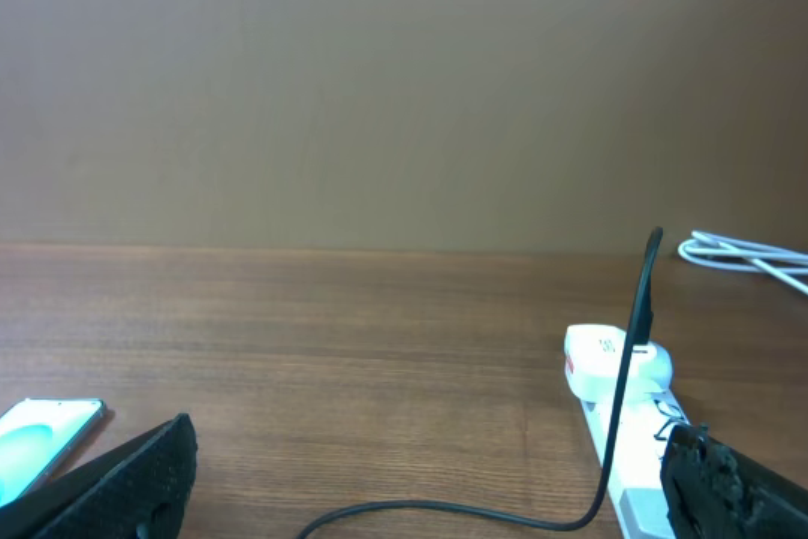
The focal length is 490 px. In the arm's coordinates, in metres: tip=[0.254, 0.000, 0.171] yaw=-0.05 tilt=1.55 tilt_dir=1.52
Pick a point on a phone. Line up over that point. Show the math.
Phone: pixel (14, 455)
Spot straight below the gripper: below the picture
Error right in the picture ~ -0.269 m
Error up in the picture ~ 0.158 m
Picture right, in the arm's axes = (cos(yaw), sin(yaw)) = (cos(-0.05), sin(-0.05)) = (0.999, -0.050)
Picture up, in the arm's axes = (-sin(yaw), cos(yaw)) = (0.050, 0.999)
Move = error right * picture right + error up * picture up = -0.269 * (0.999, -0.050) + 0.158 * (0.050, 0.999) = (-0.261, 0.171) m
Target = tip + move = (0.254, 0.000) + (-0.261, 0.171) = (-0.007, 0.171) m
Distance to move = sqrt((-0.261)**2 + 0.171**2) = 0.312 m
Lined up already (within 0.02 m)? 0.312 >= 0.02, so no
